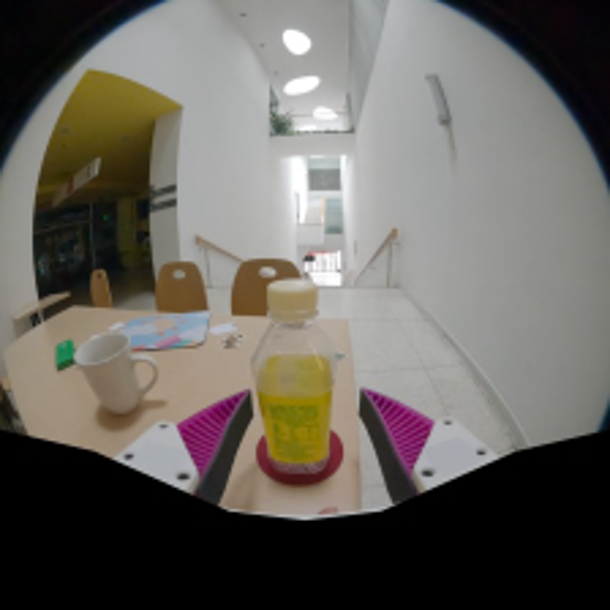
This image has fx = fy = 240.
**Give me the direct distance from pixel (287, 164) to pixel (374, 194).
(A) 517 cm (B) 321 cm (C) 832 cm (D) 199 cm**
(A)

**delta depth pixel (287, 164) vs pixel (398, 251)?
(A) 227 cm (B) 971 cm (C) 470 cm (D) 2008 cm**
(C)

**ok so pixel (431, 178) and pixel (374, 194), which one is further away from the camera in this shot
(A) pixel (374, 194) (B) pixel (431, 178)**
(A)

